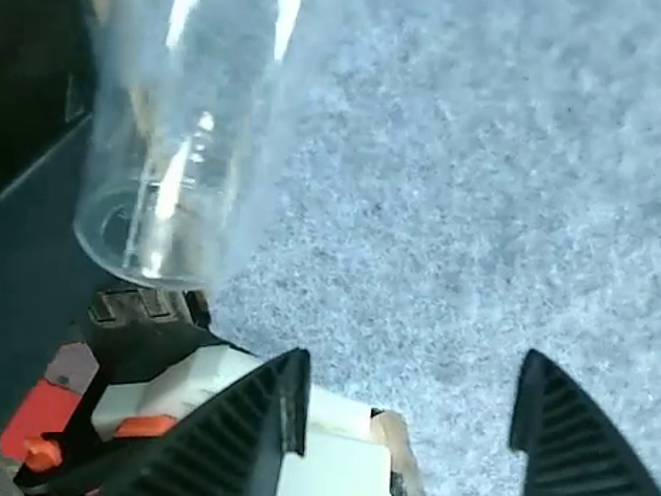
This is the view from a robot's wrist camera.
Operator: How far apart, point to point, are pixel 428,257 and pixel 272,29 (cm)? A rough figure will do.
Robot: About 7cm.
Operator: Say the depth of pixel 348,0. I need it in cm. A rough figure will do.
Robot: About 14cm.
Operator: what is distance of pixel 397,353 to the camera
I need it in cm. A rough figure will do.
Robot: About 20cm.
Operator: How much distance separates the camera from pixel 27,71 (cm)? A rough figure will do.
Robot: About 16cm.
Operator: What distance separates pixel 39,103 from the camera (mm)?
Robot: About 161mm.
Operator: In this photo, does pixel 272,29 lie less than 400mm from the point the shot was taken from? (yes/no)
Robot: Yes.
